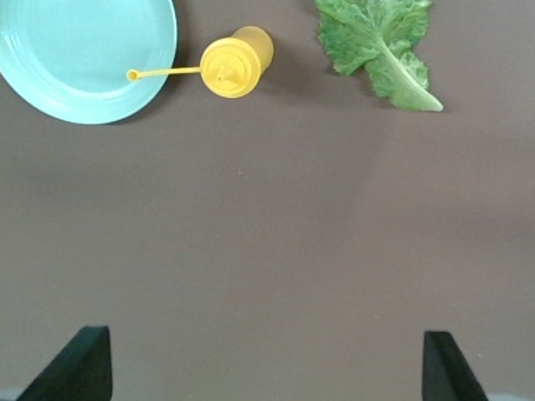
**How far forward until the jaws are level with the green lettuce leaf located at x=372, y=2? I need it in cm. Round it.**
~38 centimetres.

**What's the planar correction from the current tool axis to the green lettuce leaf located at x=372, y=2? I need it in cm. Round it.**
Right: 8 centimetres, up: 16 centimetres.

